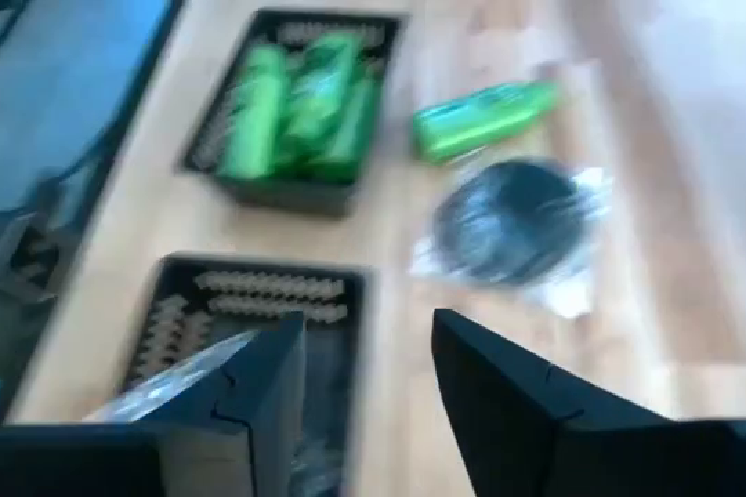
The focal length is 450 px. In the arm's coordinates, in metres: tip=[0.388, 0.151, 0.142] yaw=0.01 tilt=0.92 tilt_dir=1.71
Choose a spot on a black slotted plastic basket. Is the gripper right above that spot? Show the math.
Black slotted plastic basket: pixel (289, 28)
Where the gripper would land: (401, 430)
Gap right in the picture: about -0.059 m
Gap up in the picture: about 0.276 m
Picture right, in the arm's axes = (cos(yaw), sin(yaw)) = (cos(0.01), sin(0.01)) = (1.000, 0.010)
Picture up, in the arm's axes = (-sin(yaw), cos(yaw)) = (-0.010, 1.000)
Move = gap right * picture right + gap up * picture up = -0.059 * (1.000, 0.010) + 0.276 * (-0.010, 1.000) = (-0.062, 0.275) m
Target = tip + move = (0.388, 0.151) + (-0.062, 0.275) = (0.326, 0.426) m
Length of the move = sqrt((-0.062)^2 + 0.275^2) = 0.282 m
Lined up (within 0.02 m)? 0.282 >= 0.02, so no
